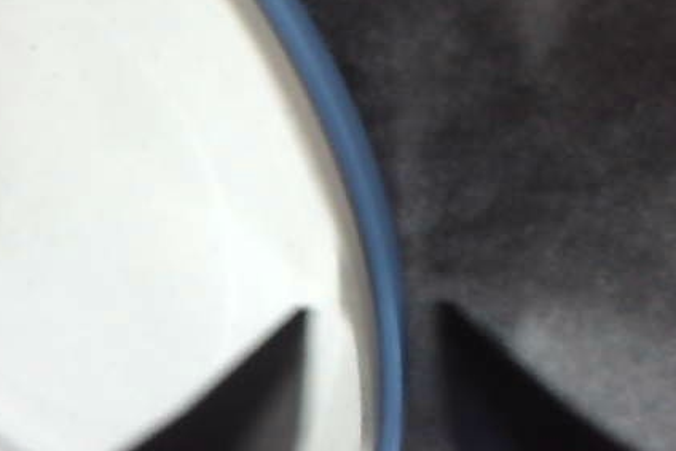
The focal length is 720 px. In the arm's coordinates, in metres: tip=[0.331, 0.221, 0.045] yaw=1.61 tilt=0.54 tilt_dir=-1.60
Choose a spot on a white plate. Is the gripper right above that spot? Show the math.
White plate: pixel (98, 196)
Spot straight below the gripper: (403, 303)
Gap right in the picture: about -0.074 m
Gap up in the picture: about 0.006 m
Picture right, in the arm's axes = (cos(yaw), sin(yaw)) = (cos(1.61), sin(1.61)) = (-0.039, 0.999)
Picture up, in the arm's axes = (-sin(yaw), cos(yaw)) = (-0.999, -0.039)
Move = gap right * picture right + gap up * picture up = -0.074 * (-0.039, 0.999) + 0.006 * (-0.999, -0.039) = (-0.003, -0.074) m
New position = tip + move = (0.331, 0.221) + (-0.003, -0.074) = (0.328, 0.147) m
Distance to move = sqrt((-0.003)^2 + (-0.074)^2) = 0.074 m
Lined up (within 0.02 m)? 0.074 >= 0.02, so no
